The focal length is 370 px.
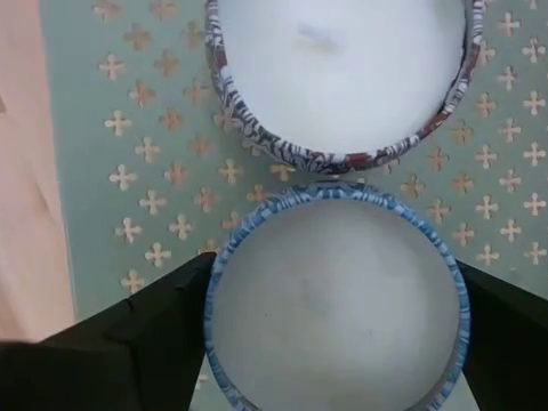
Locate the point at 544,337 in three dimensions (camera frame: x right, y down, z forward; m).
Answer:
(0.047, 0.023, 0.062)

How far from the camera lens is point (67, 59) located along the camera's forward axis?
0.107 meters

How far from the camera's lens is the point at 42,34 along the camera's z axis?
0.348 ft

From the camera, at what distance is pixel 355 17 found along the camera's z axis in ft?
0.312

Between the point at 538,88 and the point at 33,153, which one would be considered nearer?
the point at 538,88

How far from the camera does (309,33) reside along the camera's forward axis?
95 mm

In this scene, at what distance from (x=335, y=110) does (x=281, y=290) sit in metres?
0.048

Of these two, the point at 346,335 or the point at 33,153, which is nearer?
the point at 346,335

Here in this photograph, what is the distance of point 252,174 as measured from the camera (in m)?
0.111

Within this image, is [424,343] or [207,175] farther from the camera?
[207,175]

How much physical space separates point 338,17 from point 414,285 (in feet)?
0.233

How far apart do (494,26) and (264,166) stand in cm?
8.1

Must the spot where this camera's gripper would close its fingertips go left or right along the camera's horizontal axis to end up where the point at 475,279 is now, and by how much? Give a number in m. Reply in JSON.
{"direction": "right", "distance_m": 0.032}

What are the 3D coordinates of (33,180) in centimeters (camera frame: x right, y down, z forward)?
(-16.6, -1.7, 26.3)

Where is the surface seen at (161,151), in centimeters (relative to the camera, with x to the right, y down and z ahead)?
(-3.3, -1.6, 11.0)

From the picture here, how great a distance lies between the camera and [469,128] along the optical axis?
0.362 feet

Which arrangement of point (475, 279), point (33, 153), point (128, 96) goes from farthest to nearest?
point (33, 153)
point (128, 96)
point (475, 279)

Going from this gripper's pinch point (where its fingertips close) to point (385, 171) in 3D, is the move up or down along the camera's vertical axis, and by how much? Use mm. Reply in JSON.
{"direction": "up", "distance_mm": 29}

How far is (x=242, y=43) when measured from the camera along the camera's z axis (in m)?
0.093

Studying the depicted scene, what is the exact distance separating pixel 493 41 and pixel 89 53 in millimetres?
119

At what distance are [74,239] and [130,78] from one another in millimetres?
50

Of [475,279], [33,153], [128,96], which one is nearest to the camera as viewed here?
[475,279]

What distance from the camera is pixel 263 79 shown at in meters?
0.093

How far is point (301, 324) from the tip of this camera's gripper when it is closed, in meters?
0.022

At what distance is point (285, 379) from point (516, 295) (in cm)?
5.6

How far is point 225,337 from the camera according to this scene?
0.088 metres

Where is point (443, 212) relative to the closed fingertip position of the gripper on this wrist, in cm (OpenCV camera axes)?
(3.7, -1.7, 0.4)
